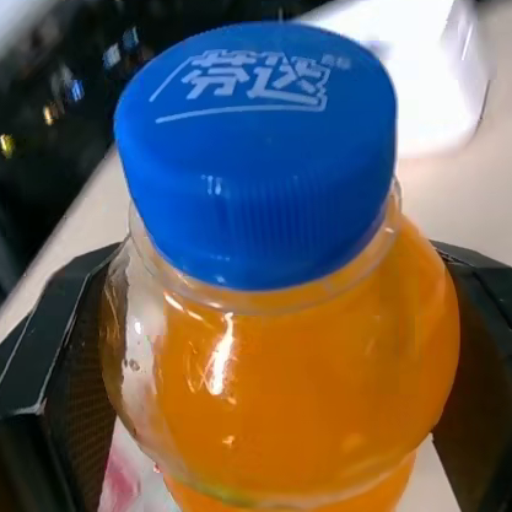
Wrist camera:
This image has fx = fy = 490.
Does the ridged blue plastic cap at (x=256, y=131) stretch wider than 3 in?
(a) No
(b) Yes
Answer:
a
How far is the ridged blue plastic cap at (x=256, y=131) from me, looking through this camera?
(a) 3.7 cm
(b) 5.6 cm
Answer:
b
